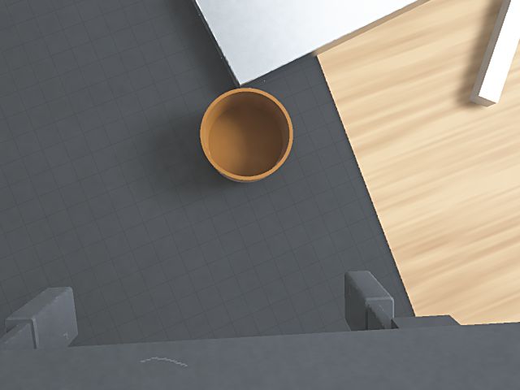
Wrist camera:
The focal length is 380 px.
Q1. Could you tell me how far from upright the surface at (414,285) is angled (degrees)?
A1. 90

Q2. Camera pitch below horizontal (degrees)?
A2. 85

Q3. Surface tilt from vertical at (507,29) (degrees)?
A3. 89

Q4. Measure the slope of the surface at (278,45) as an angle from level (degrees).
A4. 0

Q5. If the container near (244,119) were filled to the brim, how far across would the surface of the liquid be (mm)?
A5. 41

